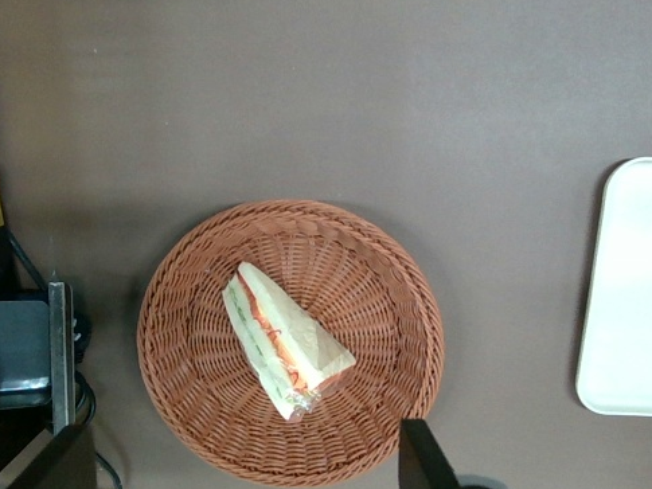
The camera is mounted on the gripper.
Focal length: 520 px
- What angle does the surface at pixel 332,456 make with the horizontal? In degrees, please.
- around 55 degrees
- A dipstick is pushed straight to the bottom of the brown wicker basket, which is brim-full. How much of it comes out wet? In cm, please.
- around 4.4 centimeters
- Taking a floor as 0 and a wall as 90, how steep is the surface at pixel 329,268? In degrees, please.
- around 3 degrees
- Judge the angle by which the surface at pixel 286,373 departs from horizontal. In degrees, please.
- around 47 degrees
